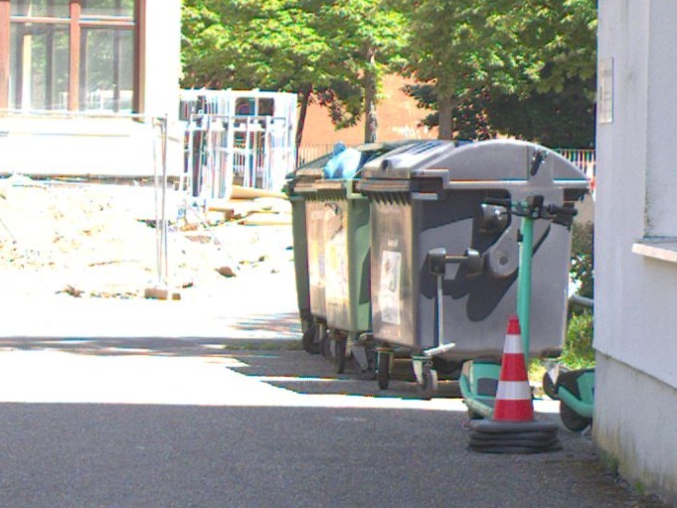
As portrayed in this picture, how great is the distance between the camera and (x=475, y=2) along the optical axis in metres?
68.7

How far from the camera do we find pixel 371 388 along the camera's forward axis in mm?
19831

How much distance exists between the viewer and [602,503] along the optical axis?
540 inches

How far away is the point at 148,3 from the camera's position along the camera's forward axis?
60.3 metres

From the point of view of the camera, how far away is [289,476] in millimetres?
14628

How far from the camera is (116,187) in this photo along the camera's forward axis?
154 feet

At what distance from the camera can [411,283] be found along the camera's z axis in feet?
63.4

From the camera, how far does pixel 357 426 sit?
55.5ft
